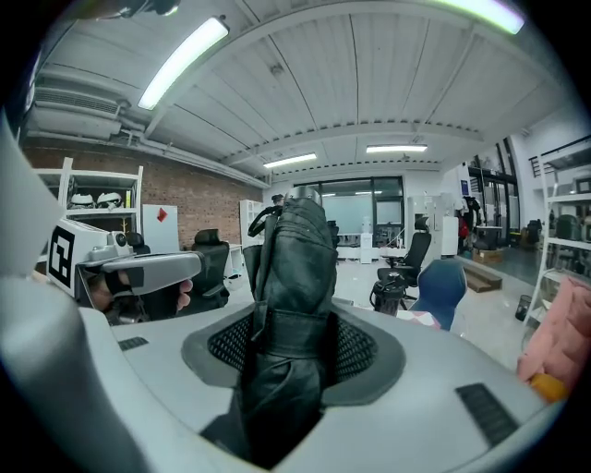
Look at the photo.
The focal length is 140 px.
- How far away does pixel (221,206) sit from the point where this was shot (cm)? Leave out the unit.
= 335.5
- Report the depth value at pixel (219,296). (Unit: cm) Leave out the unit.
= 111.3
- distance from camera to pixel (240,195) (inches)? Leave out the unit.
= 157.7
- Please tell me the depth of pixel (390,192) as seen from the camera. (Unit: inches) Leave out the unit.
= 150.1
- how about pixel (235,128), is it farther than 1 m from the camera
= Yes
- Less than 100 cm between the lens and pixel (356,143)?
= No
